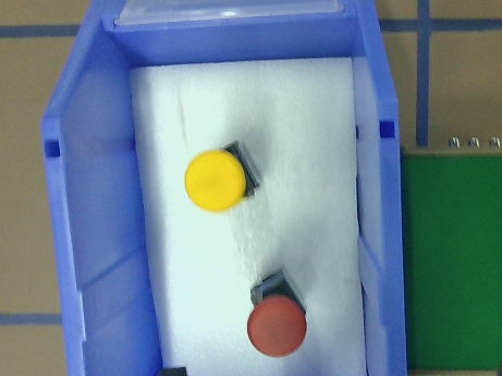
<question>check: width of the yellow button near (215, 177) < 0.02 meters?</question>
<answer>no</answer>
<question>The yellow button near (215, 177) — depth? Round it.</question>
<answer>33 centimeters from the camera.</answer>
